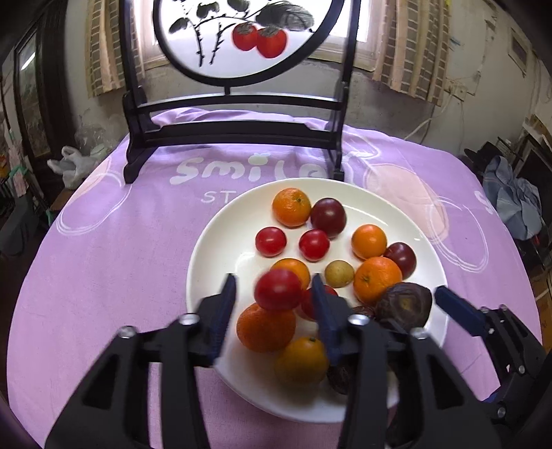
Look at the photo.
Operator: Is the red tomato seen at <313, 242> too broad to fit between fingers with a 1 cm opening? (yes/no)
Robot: Yes
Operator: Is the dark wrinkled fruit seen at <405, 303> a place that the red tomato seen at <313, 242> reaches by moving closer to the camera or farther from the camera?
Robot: Closer
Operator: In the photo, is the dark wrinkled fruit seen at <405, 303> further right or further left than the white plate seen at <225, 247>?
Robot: Right
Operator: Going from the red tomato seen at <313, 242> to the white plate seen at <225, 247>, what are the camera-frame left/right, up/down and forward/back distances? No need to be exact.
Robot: Left by 8 cm, down by 1 cm, forward by 1 cm
